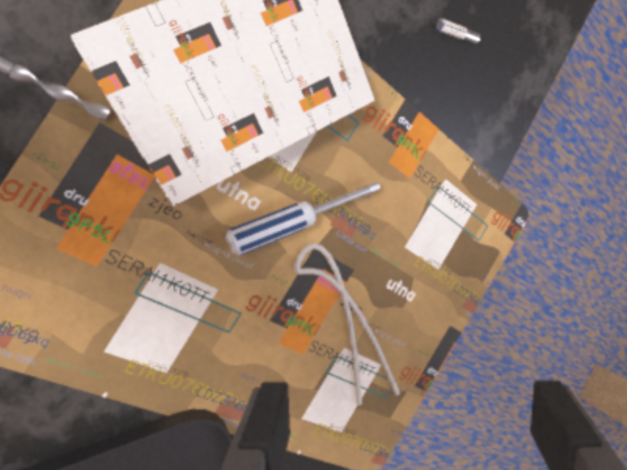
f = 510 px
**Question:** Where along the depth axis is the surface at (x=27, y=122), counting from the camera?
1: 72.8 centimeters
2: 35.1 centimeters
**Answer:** 2

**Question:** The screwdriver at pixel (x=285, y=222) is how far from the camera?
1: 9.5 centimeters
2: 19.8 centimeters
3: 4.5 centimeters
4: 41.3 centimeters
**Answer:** 4

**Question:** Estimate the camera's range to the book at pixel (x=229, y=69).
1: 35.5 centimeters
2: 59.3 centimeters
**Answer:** 1

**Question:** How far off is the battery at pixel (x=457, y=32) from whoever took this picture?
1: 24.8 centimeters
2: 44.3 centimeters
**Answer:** 2

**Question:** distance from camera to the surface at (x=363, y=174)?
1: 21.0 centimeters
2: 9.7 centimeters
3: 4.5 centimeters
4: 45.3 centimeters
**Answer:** 4

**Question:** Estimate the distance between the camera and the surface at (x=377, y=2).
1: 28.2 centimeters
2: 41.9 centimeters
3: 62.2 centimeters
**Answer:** 2

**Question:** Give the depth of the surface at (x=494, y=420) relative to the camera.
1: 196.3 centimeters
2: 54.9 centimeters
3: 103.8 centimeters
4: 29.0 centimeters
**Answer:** 1

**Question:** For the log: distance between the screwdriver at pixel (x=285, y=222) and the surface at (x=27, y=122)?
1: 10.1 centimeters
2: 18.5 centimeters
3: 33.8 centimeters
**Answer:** 2

